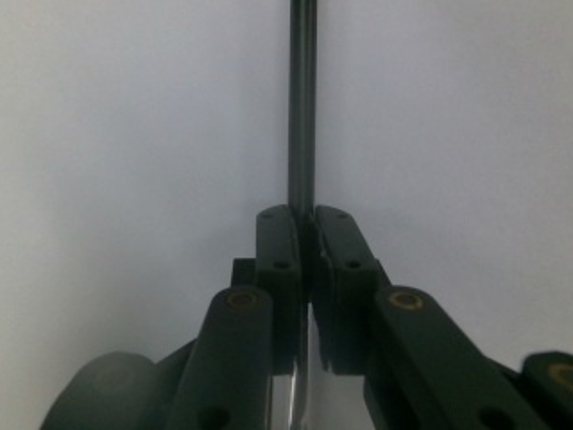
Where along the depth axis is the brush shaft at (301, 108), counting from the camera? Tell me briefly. That's 10.8cm.
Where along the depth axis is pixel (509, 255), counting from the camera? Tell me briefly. That's 11.3cm.
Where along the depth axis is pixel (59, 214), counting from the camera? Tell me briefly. That's 11.9cm.
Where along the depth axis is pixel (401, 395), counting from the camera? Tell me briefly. That's 6.1cm.
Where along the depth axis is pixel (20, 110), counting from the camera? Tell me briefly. That's 11.9cm.
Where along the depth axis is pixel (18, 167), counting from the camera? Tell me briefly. That's 11.9cm.
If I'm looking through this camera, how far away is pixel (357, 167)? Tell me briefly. 11.4cm.
